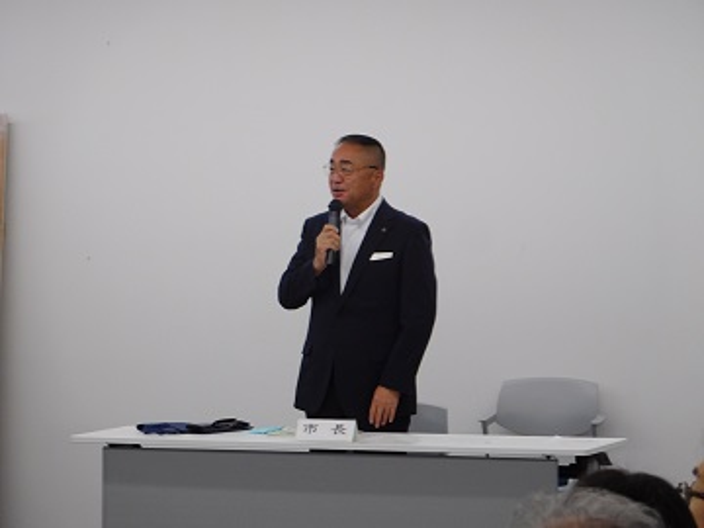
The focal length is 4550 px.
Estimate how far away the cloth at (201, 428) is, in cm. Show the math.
Opposite edges: (138, 431), (250, 424)
Physical size ≈ 39.0 cm
Size in pixels = sqrt((250 - 138)^2 + (431 - 424)^2) = 112 px
Distance from the camera = focal length * physical size / size in pixels = 4550 * 39.0 / 112 = 1584.4 cm
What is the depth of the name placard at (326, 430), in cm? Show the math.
Opposite edges: (296, 429), (357, 431)
Physical size ≈ 20.7 cm
Size in pixels = sqrt((357 - 296)^2 + (431 - 429)^2) = 61 px
Distance from the camera = focal length * physical size / size in pixels = 4550 * 20.7 / 61 = 1544.0 cm
